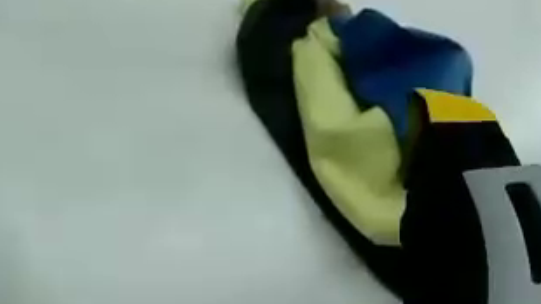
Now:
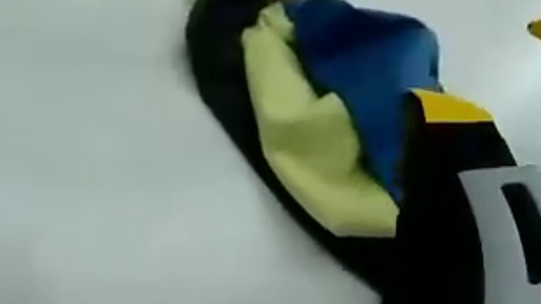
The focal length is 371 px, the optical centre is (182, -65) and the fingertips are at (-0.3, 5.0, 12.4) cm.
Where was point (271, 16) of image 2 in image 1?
[318, 29]
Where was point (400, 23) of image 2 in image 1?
[439, 44]
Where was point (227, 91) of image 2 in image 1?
[276, 99]
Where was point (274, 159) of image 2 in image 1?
[319, 168]
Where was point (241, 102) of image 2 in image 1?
[289, 110]
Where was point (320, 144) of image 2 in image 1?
[363, 154]
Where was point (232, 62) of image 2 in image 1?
[282, 71]
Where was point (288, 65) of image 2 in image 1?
[334, 77]
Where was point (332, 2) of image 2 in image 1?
[378, 20]
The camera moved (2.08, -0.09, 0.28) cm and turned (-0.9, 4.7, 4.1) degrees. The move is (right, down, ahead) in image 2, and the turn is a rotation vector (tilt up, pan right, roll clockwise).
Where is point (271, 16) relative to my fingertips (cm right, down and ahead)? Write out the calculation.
Same point in image 1: (318, 29)
Lens distortion: too large to triangulate
Depth ≈ 29.7 cm
Right of the camera ≈ 7.4 cm
Down from the camera ≈ 6.7 cm
Offset = (right, down, depth) - fingertips = (7.4, 6.7, 29.7) - (-0.3, 5.0, 12.4) = (7.7, 1.7, 17.3) cm
Between the fingers? no
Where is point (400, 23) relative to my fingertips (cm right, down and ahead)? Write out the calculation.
Same point in image 1: (439, 44)
Lens distortion: too large to triangulate
Depth ≈ 23.9 cm
Right of the camera ≈ 16.4 cm
Down from the camera ≈ 6.6 cm
Offset = (right, down, depth) - fingertips = (16.4, 6.6, 23.9) - (-0.3, 5.0, 12.4) = (16.7, 1.6, 11.5) cm
Between the fingers? no
